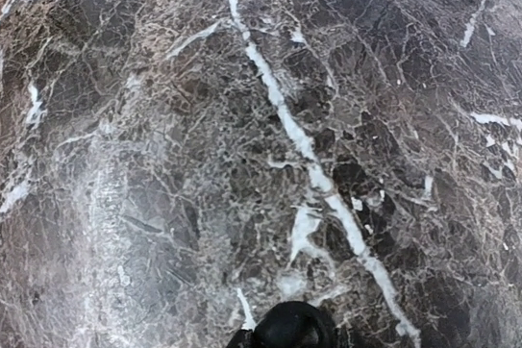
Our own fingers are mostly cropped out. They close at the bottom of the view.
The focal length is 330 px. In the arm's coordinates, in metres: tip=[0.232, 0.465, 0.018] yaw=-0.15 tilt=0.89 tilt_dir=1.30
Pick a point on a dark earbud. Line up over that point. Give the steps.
Dark earbud: pixel (286, 325)
Going straight down, the gripper lands at: (296, 344)
Gap right in the image: about -0.004 m
Gap up in the image: about 0.005 m
Image right, in the arm's axes = (cos(yaw), sin(yaw)) = (cos(-0.15), sin(-0.15)) = (0.989, -0.149)
Image up, in the arm's axes = (-sin(yaw), cos(yaw)) = (0.149, 0.989)
Move = gap right * image right + gap up * image up = -0.004 * (0.989, -0.149) + 0.005 * (0.149, 0.989) = (-0.003, 0.006) m
New position = tip + move = (0.232, 0.465) + (-0.003, 0.006) = (0.229, 0.471) m
Distance to move = sqrt((-0.003)^2 + 0.006^2) = 0.007 m
Lined up already (within 0.02 m)? 0.007 < 0.02, so yes
